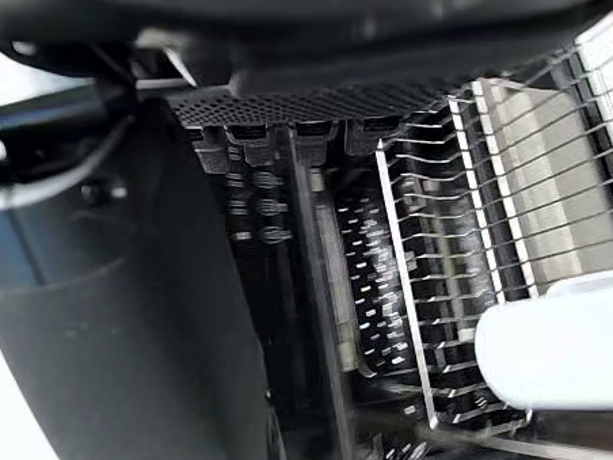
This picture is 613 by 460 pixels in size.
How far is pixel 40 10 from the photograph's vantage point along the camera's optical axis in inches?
1.61

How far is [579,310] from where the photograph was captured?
0.261m

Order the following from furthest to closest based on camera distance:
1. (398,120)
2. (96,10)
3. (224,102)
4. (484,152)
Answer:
(484,152), (398,120), (224,102), (96,10)

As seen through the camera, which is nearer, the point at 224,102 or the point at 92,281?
the point at 92,281

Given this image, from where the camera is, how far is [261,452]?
0.243 ft

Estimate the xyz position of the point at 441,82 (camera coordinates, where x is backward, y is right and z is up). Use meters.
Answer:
(-0.065, 0.020, 0.023)

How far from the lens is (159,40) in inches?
1.85

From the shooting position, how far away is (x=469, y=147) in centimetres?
44.6

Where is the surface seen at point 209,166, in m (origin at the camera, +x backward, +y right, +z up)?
(-0.139, -0.034, 0.022)

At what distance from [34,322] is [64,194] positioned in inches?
0.65

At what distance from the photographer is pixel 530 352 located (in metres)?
0.279

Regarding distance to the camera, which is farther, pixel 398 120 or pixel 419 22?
pixel 398 120

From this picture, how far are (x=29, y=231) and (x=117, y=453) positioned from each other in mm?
35

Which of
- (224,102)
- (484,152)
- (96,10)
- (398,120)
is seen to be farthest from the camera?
(484,152)

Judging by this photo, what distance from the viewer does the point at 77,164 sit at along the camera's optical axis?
4.6 centimetres

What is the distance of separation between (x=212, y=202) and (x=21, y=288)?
0.031 m

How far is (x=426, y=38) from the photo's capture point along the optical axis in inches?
2.00

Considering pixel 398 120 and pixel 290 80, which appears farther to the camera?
pixel 398 120

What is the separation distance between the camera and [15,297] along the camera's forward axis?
1.75 inches

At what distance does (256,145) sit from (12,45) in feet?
0.286

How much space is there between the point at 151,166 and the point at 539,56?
0.055 m

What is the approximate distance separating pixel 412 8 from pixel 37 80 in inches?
1.73

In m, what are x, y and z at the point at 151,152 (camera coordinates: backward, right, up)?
(-0.053, -0.020, 0.010)
